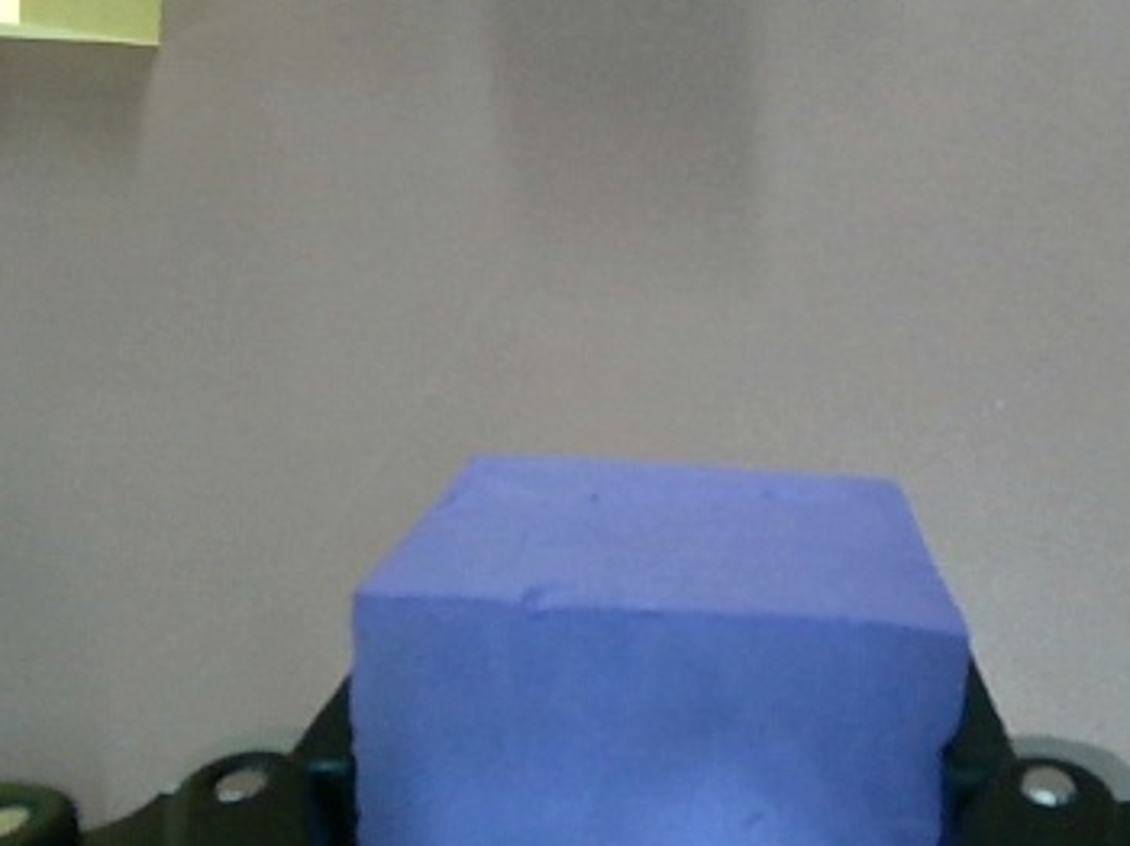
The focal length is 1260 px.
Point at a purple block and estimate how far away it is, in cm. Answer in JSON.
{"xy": [660, 695], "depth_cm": 11.9}
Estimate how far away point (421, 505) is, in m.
0.35
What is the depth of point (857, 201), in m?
0.34
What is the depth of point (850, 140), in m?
0.34
